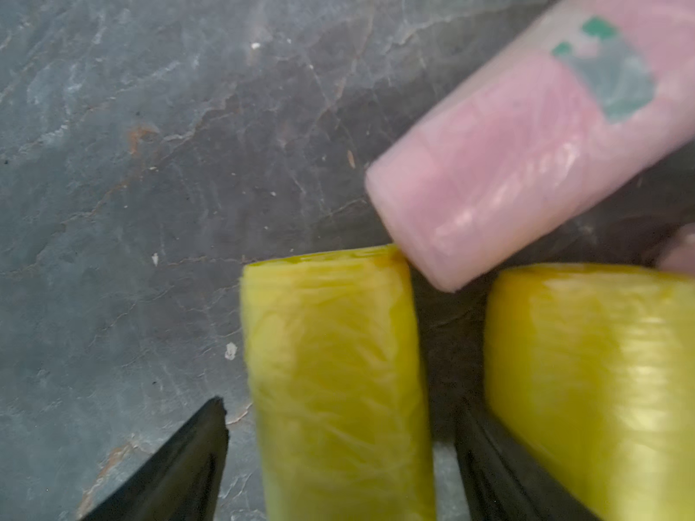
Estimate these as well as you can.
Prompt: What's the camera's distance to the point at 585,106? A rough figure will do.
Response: Roughly 62 mm.

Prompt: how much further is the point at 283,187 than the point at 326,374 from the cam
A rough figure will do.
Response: That's about 51 mm.

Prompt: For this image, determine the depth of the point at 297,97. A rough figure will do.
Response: It's roughly 124 mm from the lens.

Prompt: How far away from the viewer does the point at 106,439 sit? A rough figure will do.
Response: The camera is 162 mm from the point at 106,439.

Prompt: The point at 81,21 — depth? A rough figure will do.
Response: Maybe 145 mm.

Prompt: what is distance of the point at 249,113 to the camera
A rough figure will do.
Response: The point at 249,113 sits about 129 mm away.

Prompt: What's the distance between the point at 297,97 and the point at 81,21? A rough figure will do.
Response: Approximately 131 mm.

